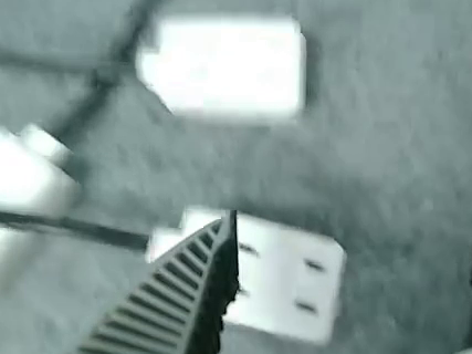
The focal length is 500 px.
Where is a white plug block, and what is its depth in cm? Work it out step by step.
Location: (219, 68)
Endpoints: (137, 69), (304, 69)
Apparent size = 304 - 137 = 167 px
Real size ≈ 5.8 cm
Distance from the camera = focal length · real size / apparent size = 500 · 5.8 / 167 = 17.4 cm
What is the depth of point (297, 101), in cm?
16.6
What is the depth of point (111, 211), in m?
0.178
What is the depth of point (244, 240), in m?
0.148
